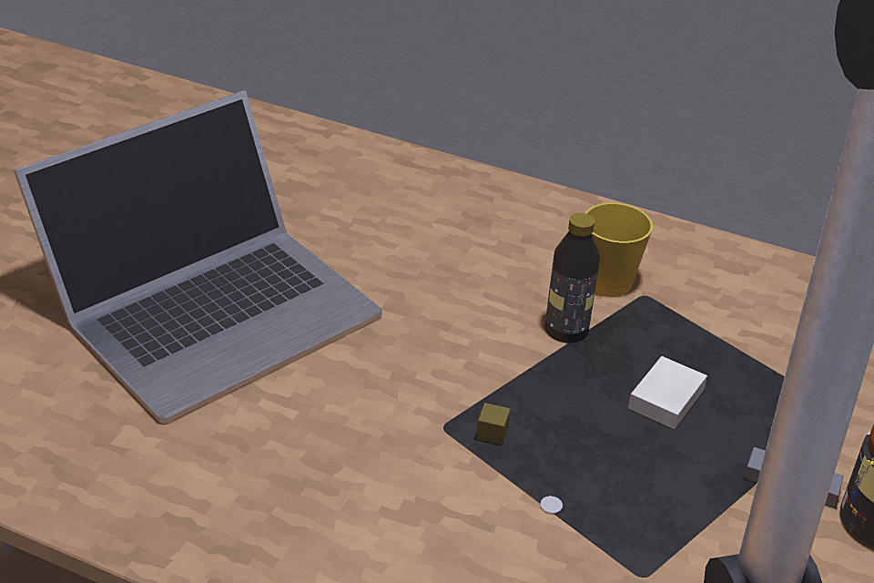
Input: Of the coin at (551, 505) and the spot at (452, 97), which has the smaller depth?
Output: The coin at (551, 505).
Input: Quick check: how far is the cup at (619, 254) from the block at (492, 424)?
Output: 1.0 ft.
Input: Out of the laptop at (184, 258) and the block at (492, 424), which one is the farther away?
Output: The laptop.
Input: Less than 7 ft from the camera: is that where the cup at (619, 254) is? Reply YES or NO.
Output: YES.
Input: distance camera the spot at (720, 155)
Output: 10.3 ft.
